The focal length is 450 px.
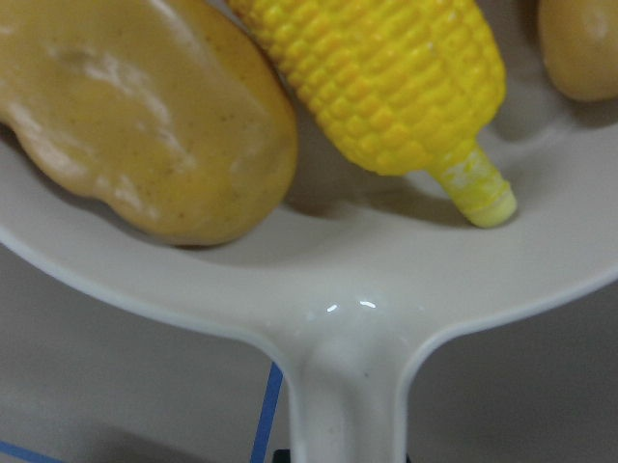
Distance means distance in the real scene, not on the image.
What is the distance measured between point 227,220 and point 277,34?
0.170ft

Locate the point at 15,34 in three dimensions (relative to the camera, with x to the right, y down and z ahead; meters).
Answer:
(-0.071, -0.049, 0.109)

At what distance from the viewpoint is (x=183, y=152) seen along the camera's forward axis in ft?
0.394

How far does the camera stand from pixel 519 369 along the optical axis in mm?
300

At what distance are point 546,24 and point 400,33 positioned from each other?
0.061m

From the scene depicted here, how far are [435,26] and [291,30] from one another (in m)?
0.035

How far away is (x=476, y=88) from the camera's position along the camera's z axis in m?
0.117

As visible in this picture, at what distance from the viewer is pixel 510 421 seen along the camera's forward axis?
0.303m

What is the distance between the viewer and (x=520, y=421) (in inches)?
11.90

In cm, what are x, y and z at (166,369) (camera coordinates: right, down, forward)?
(-10.8, 10.3, 33.9)

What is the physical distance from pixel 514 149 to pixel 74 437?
1.239 ft

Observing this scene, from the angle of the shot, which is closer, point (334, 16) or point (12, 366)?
point (334, 16)

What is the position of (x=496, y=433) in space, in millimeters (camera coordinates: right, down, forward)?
(128, 136, 305)

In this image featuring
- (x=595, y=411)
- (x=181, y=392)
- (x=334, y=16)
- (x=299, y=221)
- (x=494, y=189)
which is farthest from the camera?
(x=181, y=392)

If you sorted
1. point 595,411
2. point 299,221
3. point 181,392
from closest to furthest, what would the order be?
point 299,221
point 595,411
point 181,392

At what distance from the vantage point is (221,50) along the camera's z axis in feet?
0.381

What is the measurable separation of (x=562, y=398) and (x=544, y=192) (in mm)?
218

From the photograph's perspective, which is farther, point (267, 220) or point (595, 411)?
point (595, 411)

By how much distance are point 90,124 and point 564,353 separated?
30.6cm

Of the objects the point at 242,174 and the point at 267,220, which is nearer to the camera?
the point at 242,174

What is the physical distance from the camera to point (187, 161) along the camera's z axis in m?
0.121

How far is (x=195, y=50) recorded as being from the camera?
0.372 ft

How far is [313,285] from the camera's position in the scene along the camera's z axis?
13.8cm
